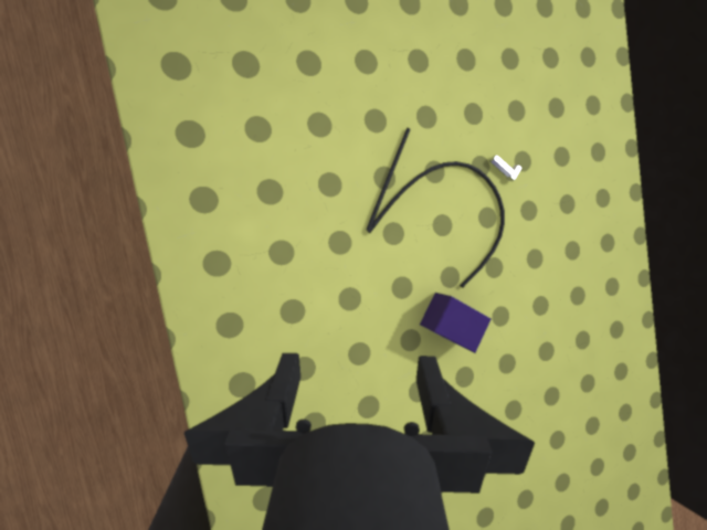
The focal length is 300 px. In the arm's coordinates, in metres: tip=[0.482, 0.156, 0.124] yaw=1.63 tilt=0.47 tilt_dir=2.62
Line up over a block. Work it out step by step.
Block: pixel (455, 321)
Spot straight below the gripper: (319, 313)
Gap right in the image ≈ 0.124 m
Gap up in the image ≈ -0.006 m
Image right, in the arm's axes = (cos(yaw), sin(yaw)) = (cos(1.63), sin(1.63)) = (-0.059, 0.998)
Image up, in the arm's axes = (-sin(yaw), cos(yaw)) = (-0.998, -0.059)
Move = gap right · image right + gap up · image up = 0.124 · (-0.059, 0.998) + (-0.006) · (-0.998, -0.059) = (-0.001, 0.124) m
Goal = tip + move = (0.482, 0.156) + (-0.001, 0.124) = (0.481, 0.280) m
Distance to move = √((-0.001)² + 0.124²) = 0.124 m
Lined up before the move (within 0.02 m)? 0.124 ≥ 0.02, so no
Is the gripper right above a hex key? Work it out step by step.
Hex key: pixel (505, 168)
Spot straight below the gripper: (319, 313)
Gap right in the image ≈ 0.194 m
Gap up in the image ≈ 0.151 m
Image right, in the arm's axes = (cos(yaw), sin(yaw)) = (cos(1.63), sin(1.63)) = (-0.059, 0.998)
Image up, in the arm's axes = (-sin(yaw), cos(yaw)) = (-0.998, -0.059)
Move = gap right · image right + gap up · image up = 0.194 · (-0.059, 0.998) + 0.151 · (-0.998, -0.059) = (-0.162, 0.185) m
Goal = tip + move = (0.482, 0.156) + (-0.162, 0.185) = (0.320, 0.341) m
Distance to move = √((-0.162)² + 0.185²) = 0.246 m
Lined up (within 0.02 m)? 0.246 ≥ 0.02, so no
